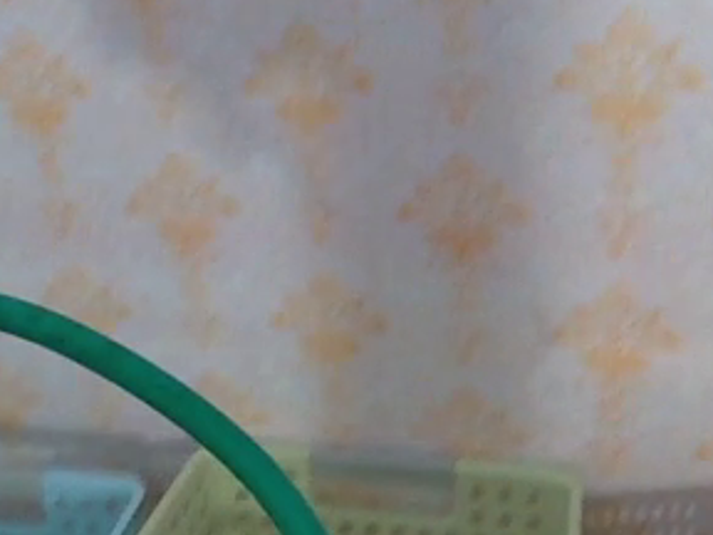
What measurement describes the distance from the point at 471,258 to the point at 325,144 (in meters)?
0.087

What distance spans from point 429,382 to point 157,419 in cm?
16.5

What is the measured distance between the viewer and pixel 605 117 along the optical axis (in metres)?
0.416

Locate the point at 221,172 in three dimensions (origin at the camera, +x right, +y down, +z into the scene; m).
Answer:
(-0.066, -0.046, 0.476)

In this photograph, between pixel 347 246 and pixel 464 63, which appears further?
pixel 347 246

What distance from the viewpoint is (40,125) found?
19.36 inches

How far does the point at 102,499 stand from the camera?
0.512 meters

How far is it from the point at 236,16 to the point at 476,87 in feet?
0.371

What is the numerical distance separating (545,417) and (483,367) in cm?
4.1

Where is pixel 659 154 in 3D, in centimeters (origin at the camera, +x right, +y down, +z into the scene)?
(13.1, -4.8, 41.6)

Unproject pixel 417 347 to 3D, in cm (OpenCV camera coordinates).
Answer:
(3.1, 4.1, 49.0)

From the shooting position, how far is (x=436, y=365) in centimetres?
49.1

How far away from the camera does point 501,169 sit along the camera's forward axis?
438mm

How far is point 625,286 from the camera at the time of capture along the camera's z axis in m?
0.447

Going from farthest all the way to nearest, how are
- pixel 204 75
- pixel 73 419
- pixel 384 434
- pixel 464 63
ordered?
pixel 73 419
pixel 384 434
pixel 204 75
pixel 464 63

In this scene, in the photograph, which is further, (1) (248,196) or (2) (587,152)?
(1) (248,196)

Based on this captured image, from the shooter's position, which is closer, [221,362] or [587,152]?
[587,152]

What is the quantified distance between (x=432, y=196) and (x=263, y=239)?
90 millimetres

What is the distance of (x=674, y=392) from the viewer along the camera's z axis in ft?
1.521

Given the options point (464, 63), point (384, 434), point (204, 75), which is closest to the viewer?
point (464, 63)

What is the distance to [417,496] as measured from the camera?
1.688 feet

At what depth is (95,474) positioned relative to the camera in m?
0.526

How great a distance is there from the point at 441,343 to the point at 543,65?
0.148 metres
